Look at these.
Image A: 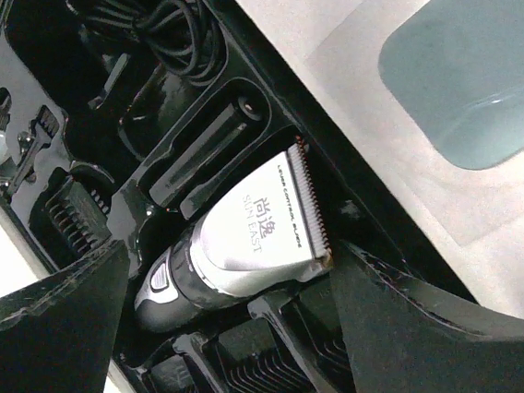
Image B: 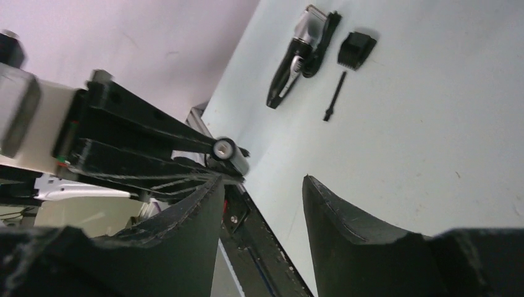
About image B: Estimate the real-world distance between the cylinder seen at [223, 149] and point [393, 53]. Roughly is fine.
About 292 mm, straight-line.
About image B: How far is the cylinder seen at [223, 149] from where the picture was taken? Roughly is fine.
About 183 mm.
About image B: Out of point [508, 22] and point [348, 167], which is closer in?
Point [508, 22] is closer.
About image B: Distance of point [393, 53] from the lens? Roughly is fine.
Somewhere near 353 mm.
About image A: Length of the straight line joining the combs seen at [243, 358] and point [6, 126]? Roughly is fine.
roughly 179 mm
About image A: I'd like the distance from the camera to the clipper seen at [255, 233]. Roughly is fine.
Its depth is about 136 mm.
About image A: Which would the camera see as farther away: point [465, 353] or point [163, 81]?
Point [163, 81] is further away.
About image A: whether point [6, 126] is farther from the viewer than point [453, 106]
yes
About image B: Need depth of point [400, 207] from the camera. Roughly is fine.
Approximately 310 mm.
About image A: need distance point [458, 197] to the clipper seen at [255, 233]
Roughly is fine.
About 62 mm apart.
